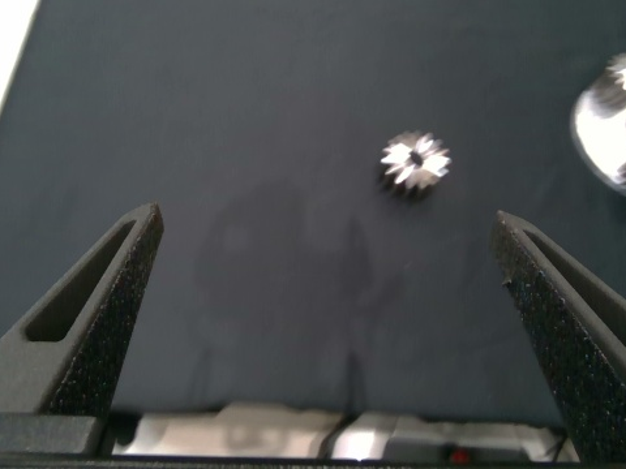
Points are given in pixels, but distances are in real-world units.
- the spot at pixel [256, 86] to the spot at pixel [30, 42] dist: 21.8 cm
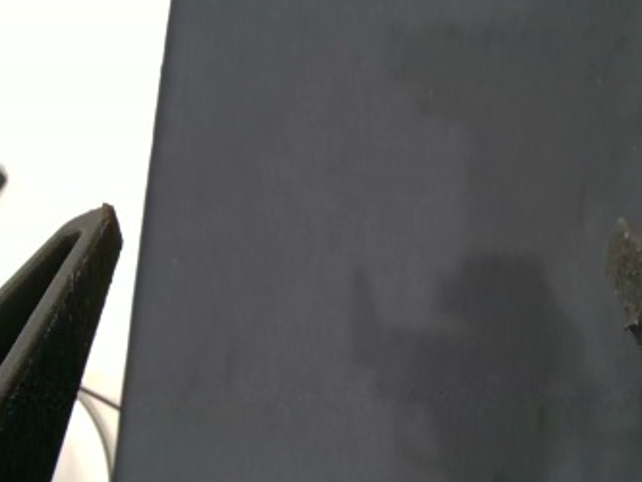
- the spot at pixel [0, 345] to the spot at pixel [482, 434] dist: 33.9 cm
